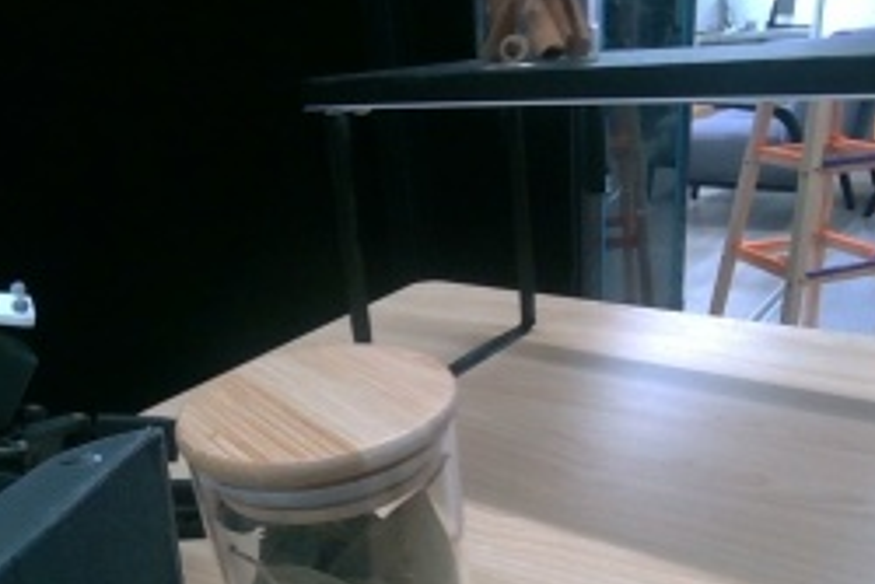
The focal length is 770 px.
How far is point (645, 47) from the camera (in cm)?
177.5
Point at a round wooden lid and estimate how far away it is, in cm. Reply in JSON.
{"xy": [351, 428], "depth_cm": 14.9}
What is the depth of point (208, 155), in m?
1.288
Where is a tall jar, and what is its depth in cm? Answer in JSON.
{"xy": [561, 33], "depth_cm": 37.1}
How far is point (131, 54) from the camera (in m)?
1.150
